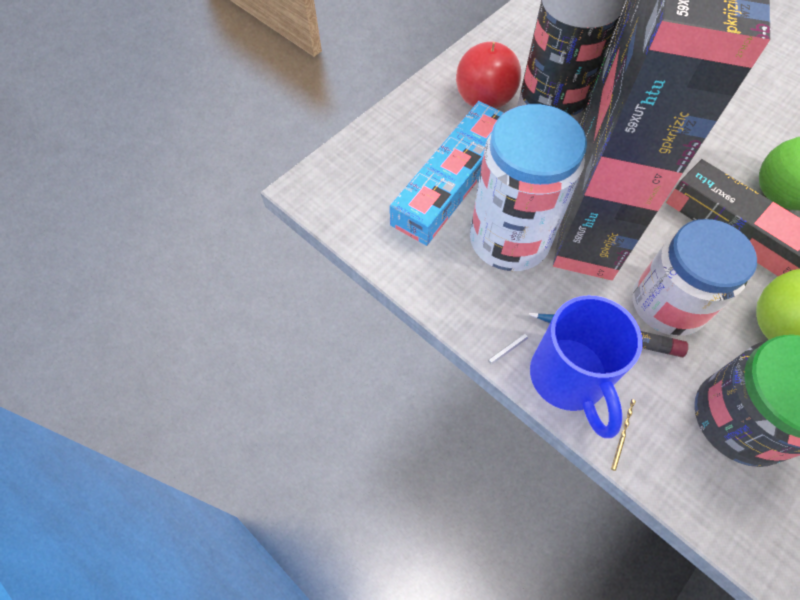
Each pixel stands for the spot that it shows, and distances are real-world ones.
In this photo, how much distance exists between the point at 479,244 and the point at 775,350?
26.0 centimetres

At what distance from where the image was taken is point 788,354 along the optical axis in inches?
16.66

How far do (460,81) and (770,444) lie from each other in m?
0.47

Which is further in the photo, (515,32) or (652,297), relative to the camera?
(515,32)

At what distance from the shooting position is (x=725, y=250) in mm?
465

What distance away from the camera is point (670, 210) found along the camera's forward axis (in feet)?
1.98

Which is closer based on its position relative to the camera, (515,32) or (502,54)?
(502,54)

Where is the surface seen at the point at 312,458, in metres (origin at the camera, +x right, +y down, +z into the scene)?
(-0.212, 0.383, 1.361)

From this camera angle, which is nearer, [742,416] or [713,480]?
[742,416]

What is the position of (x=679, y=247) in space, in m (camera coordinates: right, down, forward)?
(0.232, -0.044, 0.466)

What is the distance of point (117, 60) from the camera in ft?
6.64

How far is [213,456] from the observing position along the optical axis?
136.5 centimetres

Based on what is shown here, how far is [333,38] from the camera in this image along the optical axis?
6.789ft

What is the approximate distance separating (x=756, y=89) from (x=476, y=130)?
1.203 ft

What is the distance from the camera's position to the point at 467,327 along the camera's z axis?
541mm

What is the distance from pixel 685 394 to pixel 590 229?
0.17 metres

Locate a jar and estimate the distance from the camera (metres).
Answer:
[526, 185], 0.453 metres

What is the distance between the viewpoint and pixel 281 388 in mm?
1444
